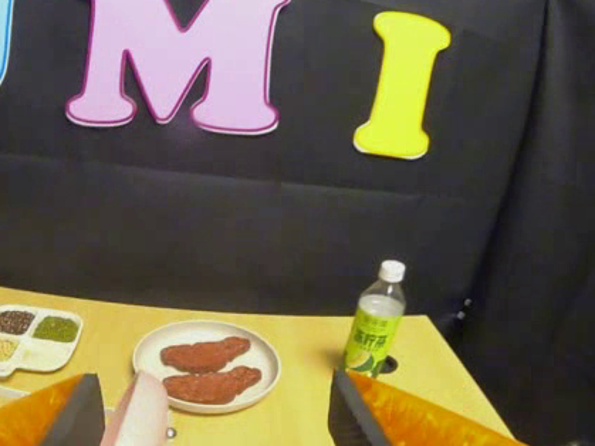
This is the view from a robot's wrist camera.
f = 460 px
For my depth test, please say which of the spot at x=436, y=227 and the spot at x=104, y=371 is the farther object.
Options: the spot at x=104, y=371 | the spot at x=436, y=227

the spot at x=436, y=227

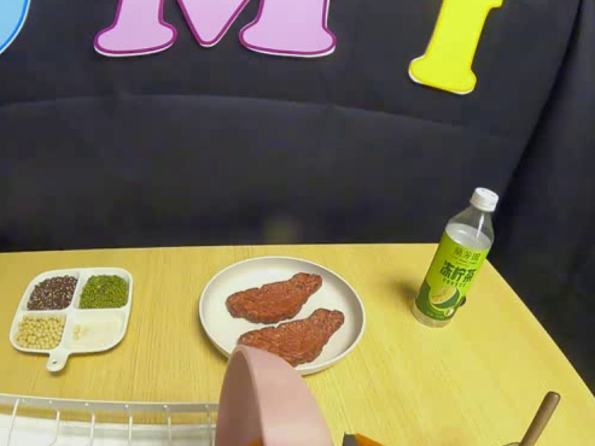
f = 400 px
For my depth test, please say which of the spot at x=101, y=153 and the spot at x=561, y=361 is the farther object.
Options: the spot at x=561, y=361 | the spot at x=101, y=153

the spot at x=101, y=153

